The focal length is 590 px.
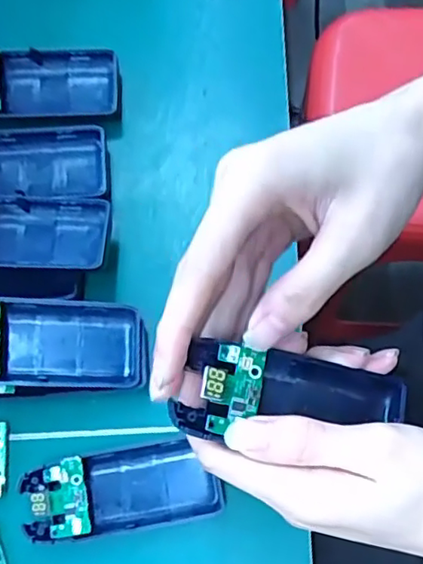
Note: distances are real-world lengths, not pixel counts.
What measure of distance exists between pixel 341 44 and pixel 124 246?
20.36 inches

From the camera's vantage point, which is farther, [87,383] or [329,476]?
[87,383]

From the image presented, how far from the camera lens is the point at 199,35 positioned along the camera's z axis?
42.5 centimetres

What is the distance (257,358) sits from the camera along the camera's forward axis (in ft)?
0.79

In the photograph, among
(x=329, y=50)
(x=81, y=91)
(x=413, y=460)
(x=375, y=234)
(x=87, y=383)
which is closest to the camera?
(x=413, y=460)

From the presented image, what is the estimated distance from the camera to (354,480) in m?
0.21

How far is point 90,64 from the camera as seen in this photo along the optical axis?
40.8cm

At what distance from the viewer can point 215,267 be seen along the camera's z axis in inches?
8.79

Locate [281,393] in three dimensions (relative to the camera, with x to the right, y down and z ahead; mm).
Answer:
(30, 48, 247)

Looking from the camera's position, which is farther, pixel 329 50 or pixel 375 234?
pixel 329 50

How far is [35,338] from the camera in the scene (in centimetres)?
33.1

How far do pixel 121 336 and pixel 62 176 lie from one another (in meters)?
0.11

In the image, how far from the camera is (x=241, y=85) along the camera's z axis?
0.41m

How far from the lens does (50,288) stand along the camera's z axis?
0.35 m

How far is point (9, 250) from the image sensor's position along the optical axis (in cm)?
35.3

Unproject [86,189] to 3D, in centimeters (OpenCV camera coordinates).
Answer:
(-7.4, -5.2, 38.7)

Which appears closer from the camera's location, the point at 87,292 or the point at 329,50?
the point at 87,292

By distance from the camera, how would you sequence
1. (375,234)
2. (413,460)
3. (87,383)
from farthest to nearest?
(87,383) > (375,234) > (413,460)

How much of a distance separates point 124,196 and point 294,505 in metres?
0.23

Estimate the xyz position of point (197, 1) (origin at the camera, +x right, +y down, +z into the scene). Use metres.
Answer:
(-0.006, -0.179, 0.435)

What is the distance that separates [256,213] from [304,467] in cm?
9.8

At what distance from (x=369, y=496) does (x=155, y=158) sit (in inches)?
10.22

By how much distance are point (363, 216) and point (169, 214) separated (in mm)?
172
